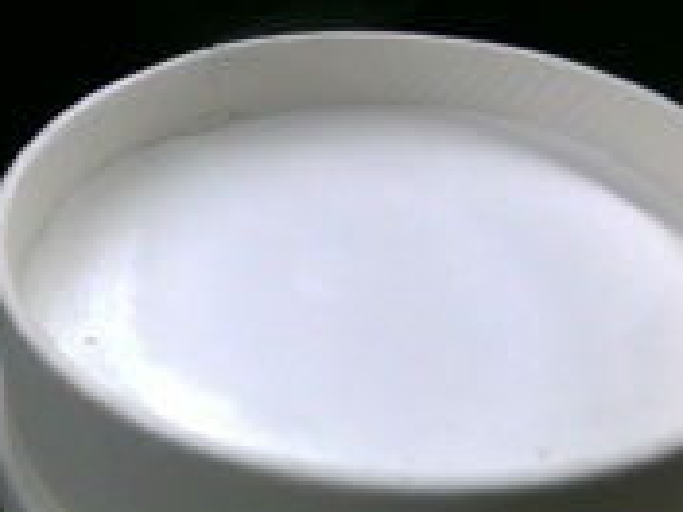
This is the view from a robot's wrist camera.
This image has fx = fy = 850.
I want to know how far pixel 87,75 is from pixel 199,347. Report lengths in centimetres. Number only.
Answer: 116.9
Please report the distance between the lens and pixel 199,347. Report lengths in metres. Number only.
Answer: 0.069
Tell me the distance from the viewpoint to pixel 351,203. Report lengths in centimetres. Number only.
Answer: 8.4
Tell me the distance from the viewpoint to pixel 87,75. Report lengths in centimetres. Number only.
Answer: 115.8
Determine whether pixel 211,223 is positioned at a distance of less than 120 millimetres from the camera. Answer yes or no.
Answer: Yes.
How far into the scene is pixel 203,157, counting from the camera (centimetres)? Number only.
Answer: 8.9
